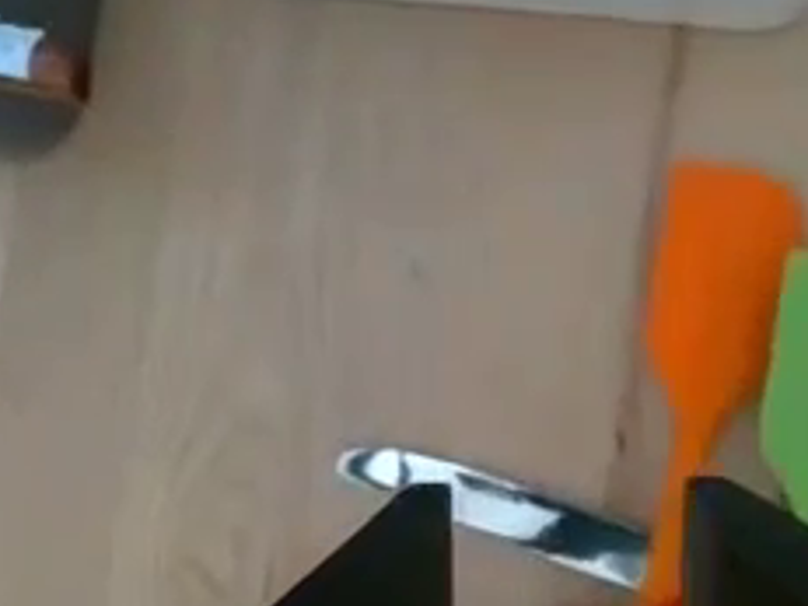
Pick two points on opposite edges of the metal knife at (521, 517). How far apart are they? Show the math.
Real size ≈ 9.0 cm
Edges: (347, 452), (645, 564)
Size in the image = √((645 - 347)² + (564 - 452)²) = 318 px
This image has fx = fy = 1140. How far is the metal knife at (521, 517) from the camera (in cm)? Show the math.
Depth = focal length · real size / size in the image = 1140 · 9.0 / 318 = 32.3 cm
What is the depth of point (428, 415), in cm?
32.6
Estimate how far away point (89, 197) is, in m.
0.338
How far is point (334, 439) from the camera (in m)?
0.329
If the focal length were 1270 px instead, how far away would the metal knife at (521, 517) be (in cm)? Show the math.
Depth = focal length · real size / size in the image = 1270 · 9.0 / 318 = 35.9 cm
